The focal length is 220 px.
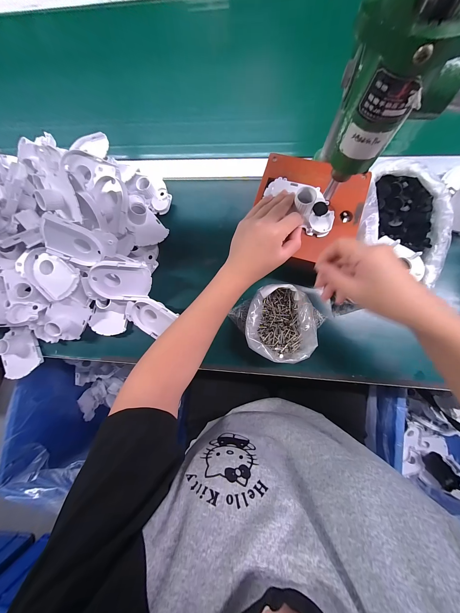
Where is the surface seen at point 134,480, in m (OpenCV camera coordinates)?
(-0.088, 0.160, 0.199)

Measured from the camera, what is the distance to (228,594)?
0.512 ft

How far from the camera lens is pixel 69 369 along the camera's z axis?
641mm

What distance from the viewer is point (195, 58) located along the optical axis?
3.402 ft

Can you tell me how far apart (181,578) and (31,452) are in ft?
2.091

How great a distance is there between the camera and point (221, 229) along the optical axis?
0.399 meters

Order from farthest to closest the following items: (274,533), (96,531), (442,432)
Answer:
(442,432) → (274,533) → (96,531)

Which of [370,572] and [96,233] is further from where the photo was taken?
[96,233]

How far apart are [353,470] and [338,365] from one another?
0.492 feet

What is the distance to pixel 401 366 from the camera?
337 millimetres

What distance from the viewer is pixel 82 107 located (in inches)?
42.69

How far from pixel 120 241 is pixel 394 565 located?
18.27 inches

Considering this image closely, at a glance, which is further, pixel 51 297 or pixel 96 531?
pixel 51 297

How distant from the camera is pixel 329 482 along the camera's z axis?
0.227 m

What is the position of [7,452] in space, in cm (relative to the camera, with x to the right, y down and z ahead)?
(-53.1, 35.0, 51.7)

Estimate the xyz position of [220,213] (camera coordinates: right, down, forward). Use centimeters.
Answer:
(-1.8, -17.3, 40.2)

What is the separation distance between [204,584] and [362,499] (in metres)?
0.152

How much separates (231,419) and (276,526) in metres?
0.172

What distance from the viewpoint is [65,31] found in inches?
33.98

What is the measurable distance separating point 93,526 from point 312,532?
0.180 m

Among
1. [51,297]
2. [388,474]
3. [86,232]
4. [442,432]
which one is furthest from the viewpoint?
[442,432]

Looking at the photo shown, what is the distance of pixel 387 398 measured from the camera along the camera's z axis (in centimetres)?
49.5

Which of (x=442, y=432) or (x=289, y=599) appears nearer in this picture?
(x=289, y=599)
